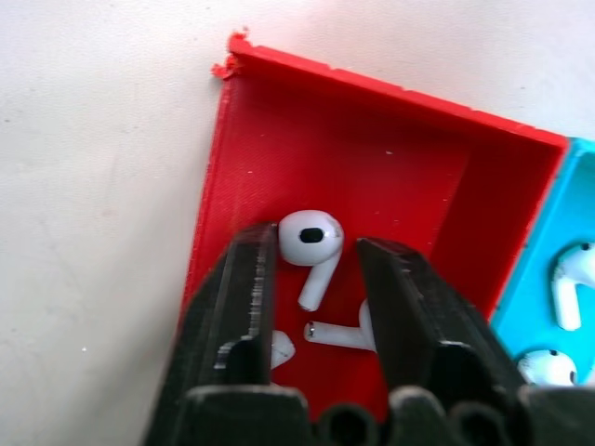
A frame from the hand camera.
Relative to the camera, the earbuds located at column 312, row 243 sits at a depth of 94 millimeters.
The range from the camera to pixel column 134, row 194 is 101 millimeters.
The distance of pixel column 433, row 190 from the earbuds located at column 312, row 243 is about 40 millimeters.
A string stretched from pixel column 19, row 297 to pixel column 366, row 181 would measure 106 millimeters.
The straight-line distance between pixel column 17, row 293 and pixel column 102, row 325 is 25 millimeters.
